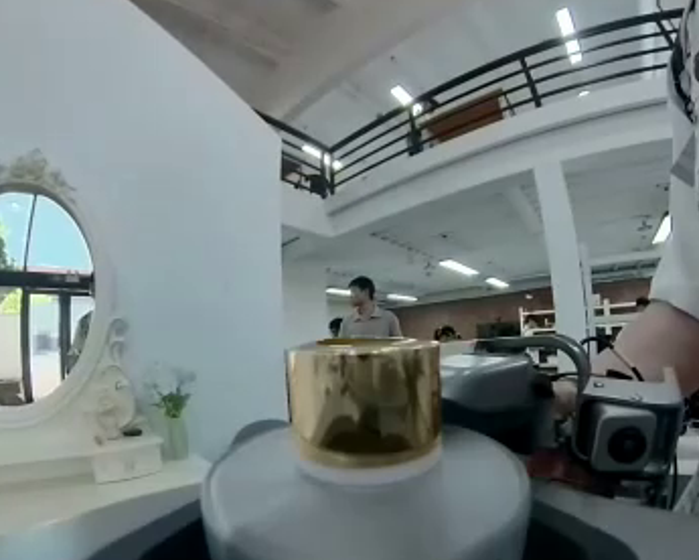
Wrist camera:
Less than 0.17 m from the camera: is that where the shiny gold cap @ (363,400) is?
yes
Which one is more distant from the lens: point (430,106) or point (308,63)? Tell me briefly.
Point (308,63), it's more distant.
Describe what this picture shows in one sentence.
A close-up of a grey rounded object with a shiny gold top in a bright indoor space, with an ornate white mirror and flowers on the left, a person in the background, and a camera-like device on the right.
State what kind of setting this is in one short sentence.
It is a large indoor space with white walls and an upper level.
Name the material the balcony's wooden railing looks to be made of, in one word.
Metal
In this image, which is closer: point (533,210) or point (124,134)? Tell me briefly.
I'd say point (124,134).
